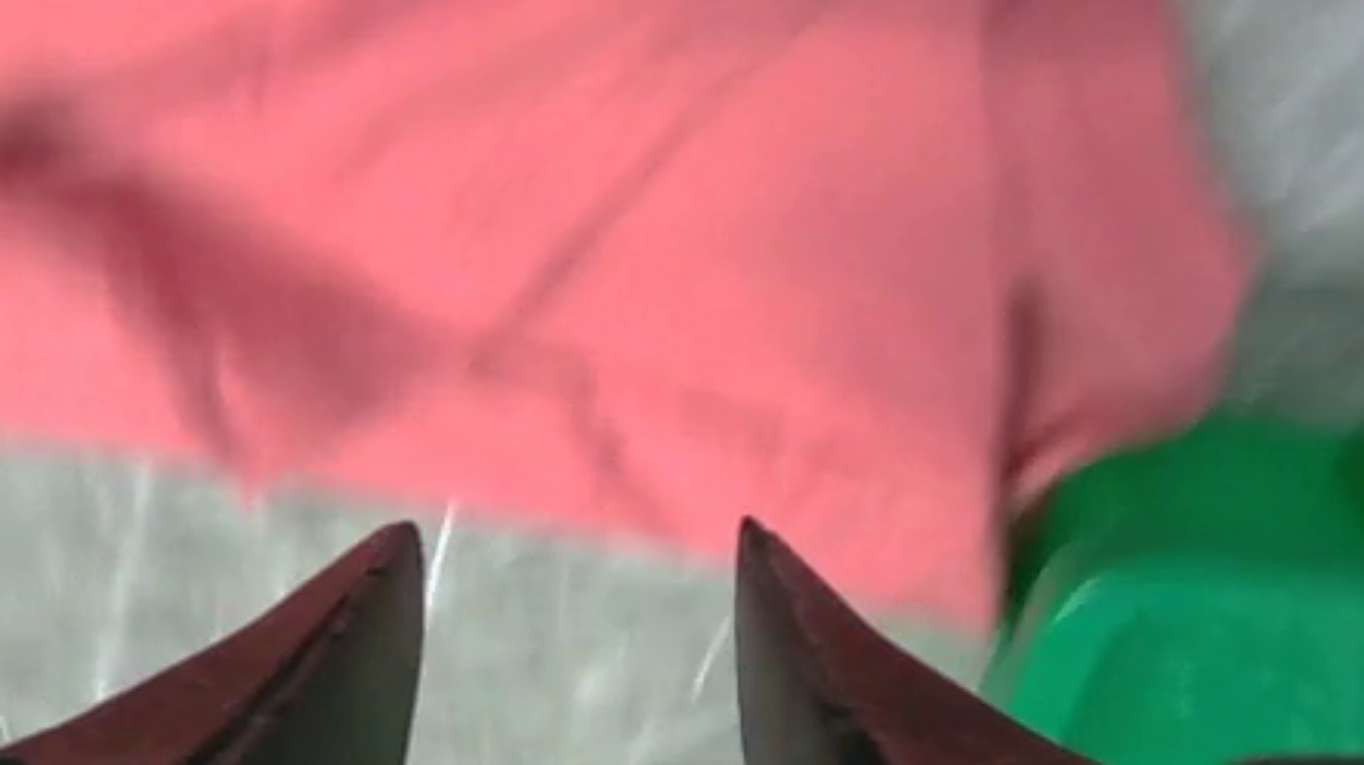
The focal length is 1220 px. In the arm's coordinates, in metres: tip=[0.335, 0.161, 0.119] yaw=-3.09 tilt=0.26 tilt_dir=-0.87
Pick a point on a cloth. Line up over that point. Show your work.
Cloth: at (587, 100)
Where the gripper would land: (683, 161)
Offset right in the image ≈ -0.018 m
Offset up in the image ≈ 0.011 m
Image right, in the arm's axes = (cos(yaw), sin(yaw)) = (cos(-3.09), sin(-3.09)) = (-0.999, -0.052)
Image up, in the arm's axes = (-sin(yaw), cos(yaw)) = (0.052, -0.999)
Move = offset right * image right + offset up * image up = -0.018 * (-0.999, -0.052) + 0.011 * (0.052, -0.999) = (0.019, -0.010) m
New position = tip + move = (0.335, 0.161) + (0.019, -0.010) = (0.354, 0.151) m
Length of the move = sqrt(0.019^2 + (-0.010)^2) = 0.021 m
Lined up before moving (within 0.02 m)? 0.021 >= 0.02, so no
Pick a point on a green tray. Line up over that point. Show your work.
Green tray: at (1242, 590)
Where the gripper would land: (683, 161)
Offset right in the image ≈ 0.100 m
Offset up in the image ≈ -0.038 m
Image right, in the arm's axes = (cos(yaw), sin(yaw)) = (cos(-3.09), sin(-3.09)) = (-0.999, -0.052)
Image up, in the arm's axes = (-sin(yaw), cos(yaw)) = (0.052, -0.999)
Move = offset right * image right + offset up * image up = 0.100 * (-0.999, -0.052) + (-0.038) * (0.052, -0.999) = (-0.102, 0.033) m
New position = tip + move = (0.335, 0.161) + (-0.102, 0.033) = (0.233, 0.194) m
Length of the move = sqrt((-0.102)^2 + 0.033^2) = 0.107 m
Lined up before moving (within 0.02 m)? 0.107 >= 0.02, so no
